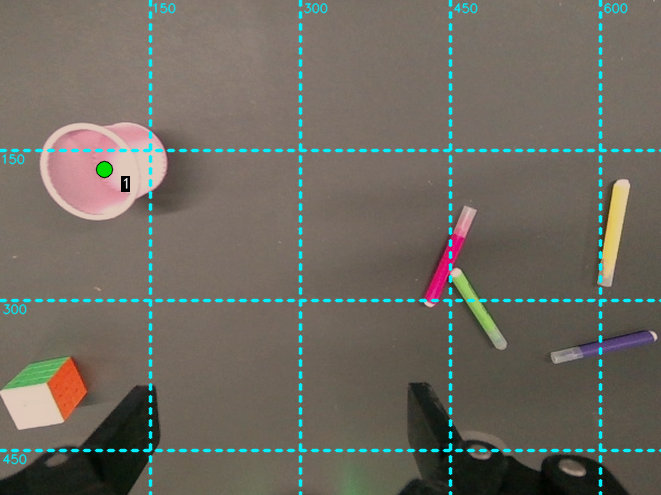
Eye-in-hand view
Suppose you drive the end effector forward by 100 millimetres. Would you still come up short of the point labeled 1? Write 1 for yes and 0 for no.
1

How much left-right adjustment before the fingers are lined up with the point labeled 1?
226 millimetres left.

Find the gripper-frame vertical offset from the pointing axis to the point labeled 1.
126 millimetres up.

